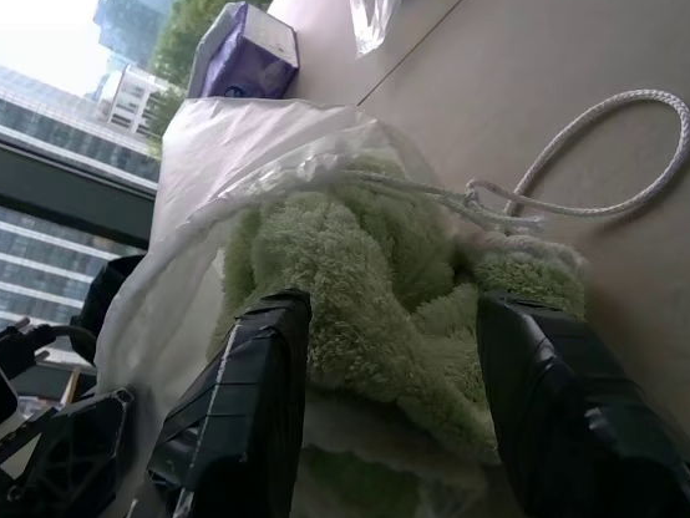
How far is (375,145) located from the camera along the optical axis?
170mm

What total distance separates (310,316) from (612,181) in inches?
3.76

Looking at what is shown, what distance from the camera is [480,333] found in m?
0.098

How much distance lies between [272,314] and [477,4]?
0.667 feet

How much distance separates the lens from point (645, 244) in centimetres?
12.3

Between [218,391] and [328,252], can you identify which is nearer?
[218,391]

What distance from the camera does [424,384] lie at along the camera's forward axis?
10.2cm

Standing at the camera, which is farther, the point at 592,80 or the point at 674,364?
the point at 592,80

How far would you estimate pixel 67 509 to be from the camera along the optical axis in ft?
0.562

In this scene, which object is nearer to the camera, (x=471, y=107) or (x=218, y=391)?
(x=218, y=391)

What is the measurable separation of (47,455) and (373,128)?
171 mm

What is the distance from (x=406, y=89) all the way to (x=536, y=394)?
217 millimetres

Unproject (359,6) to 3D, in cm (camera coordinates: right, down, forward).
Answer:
(0.9, -16.3, 31.8)

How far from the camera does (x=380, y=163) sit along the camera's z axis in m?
0.158

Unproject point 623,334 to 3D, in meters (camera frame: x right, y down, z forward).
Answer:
(0.068, 0.018, 0.119)

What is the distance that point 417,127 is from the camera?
0.236 m

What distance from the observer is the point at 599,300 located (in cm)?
12.5

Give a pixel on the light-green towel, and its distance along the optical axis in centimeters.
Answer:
(376, 282), 11.5 centimeters
